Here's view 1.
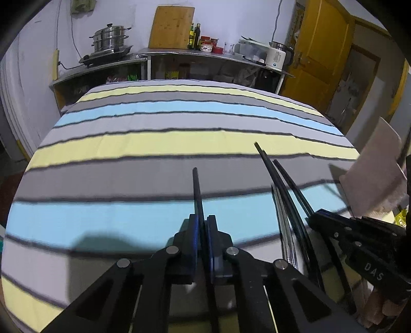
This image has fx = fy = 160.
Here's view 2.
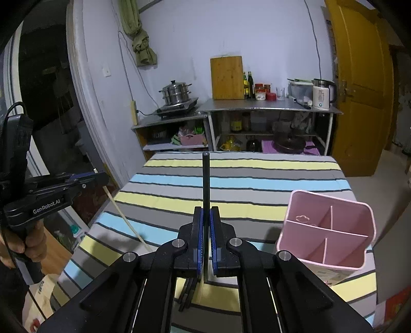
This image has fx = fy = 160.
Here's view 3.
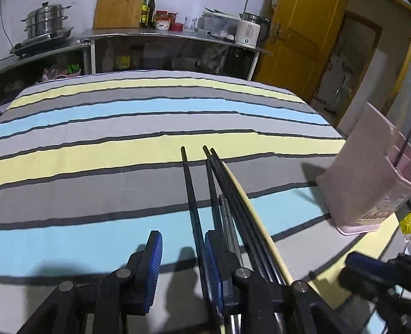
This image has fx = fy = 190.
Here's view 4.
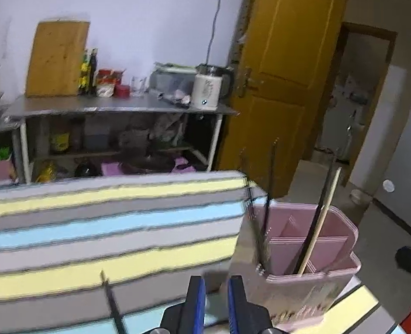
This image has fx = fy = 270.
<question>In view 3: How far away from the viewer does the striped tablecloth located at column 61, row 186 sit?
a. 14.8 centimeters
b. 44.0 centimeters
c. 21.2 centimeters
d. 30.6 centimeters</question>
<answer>a</answer>
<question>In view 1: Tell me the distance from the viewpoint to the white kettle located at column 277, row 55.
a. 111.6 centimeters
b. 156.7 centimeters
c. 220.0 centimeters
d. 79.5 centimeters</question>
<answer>d</answer>
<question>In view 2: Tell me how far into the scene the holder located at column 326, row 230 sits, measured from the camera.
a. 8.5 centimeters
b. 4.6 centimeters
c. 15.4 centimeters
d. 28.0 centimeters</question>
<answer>c</answer>
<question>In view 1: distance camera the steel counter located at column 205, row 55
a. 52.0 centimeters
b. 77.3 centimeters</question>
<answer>b</answer>
